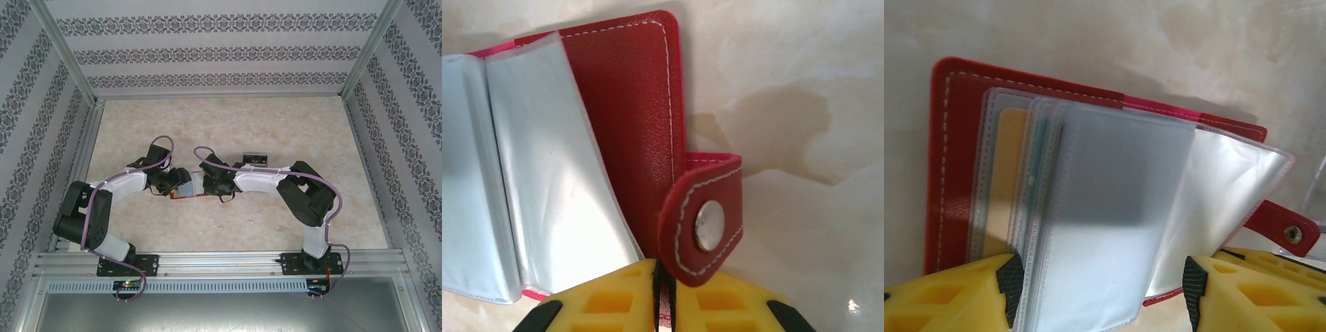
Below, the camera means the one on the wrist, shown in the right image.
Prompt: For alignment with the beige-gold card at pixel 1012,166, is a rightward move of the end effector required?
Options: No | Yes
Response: No

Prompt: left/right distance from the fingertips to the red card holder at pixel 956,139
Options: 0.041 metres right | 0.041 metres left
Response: 0.041 metres left

